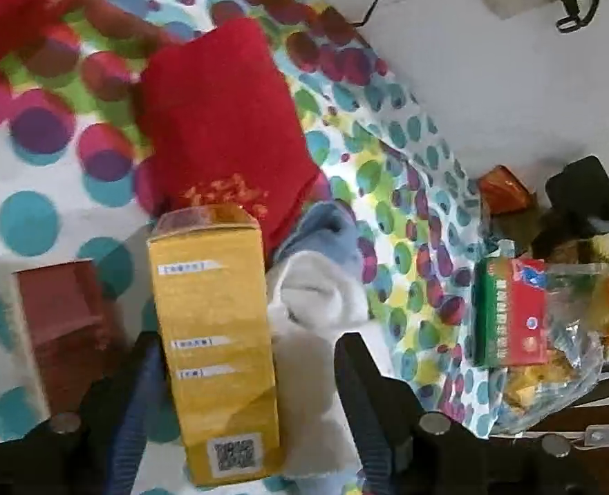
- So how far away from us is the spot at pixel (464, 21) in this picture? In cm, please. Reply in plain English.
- I'd estimate 27.6 cm.
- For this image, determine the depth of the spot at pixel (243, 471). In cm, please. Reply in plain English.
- 12.3 cm, roughly.
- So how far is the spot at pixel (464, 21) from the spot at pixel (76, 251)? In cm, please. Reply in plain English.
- ~30.4 cm
